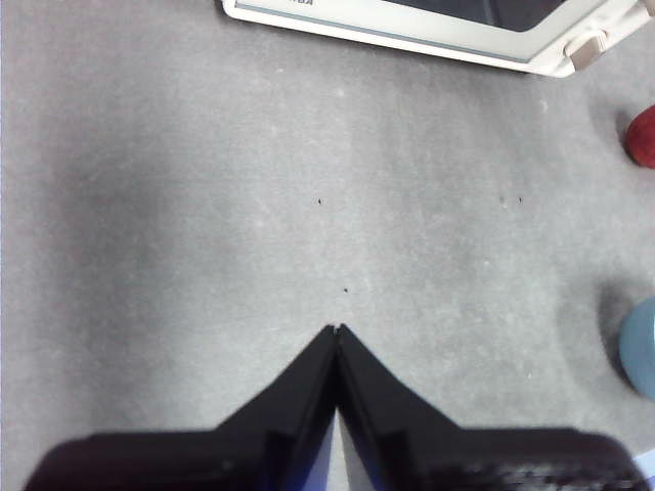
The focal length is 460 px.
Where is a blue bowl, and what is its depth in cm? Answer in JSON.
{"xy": [638, 329], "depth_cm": 41.9}
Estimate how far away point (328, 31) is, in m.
0.373
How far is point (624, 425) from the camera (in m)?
0.433
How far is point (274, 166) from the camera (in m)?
0.357
